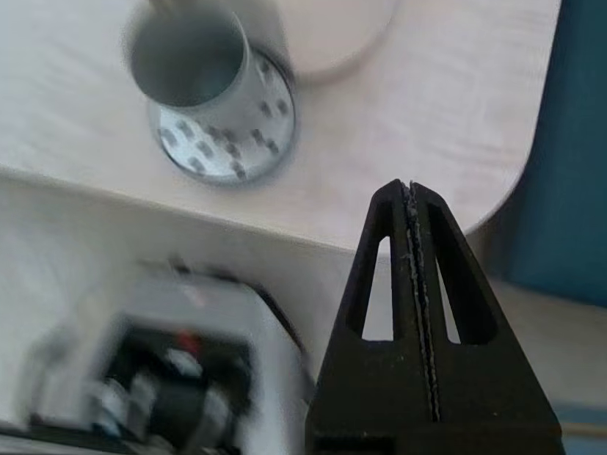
* **the spot at pixel (298, 76) depth (from camera):** 45.7 cm
* **the spot at pixel (517, 257) distance from viewpoint:** 77.2 cm
* **the spot at pixel (1, 229) depth (from camera):** 129.2 cm
* **the spot at pixel (229, 270) camera distance:** 122.4 cm
* **nearer of the spot at pixel (43, 107) and the spot at pixel (269, 122):** the spot at pixel (269, 122)
* **the spot at pixel (221, 50) depth:** 34.2 cm
